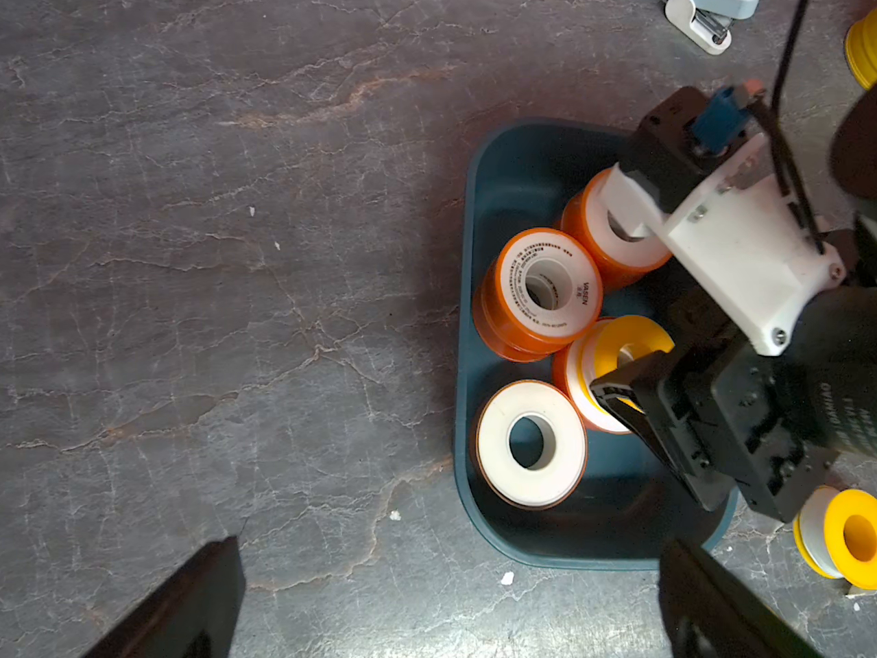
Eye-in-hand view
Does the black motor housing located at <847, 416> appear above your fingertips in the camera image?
yes
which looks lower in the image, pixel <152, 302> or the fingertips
the fingertips
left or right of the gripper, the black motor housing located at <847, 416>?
right
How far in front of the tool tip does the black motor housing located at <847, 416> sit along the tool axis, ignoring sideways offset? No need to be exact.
6 cm
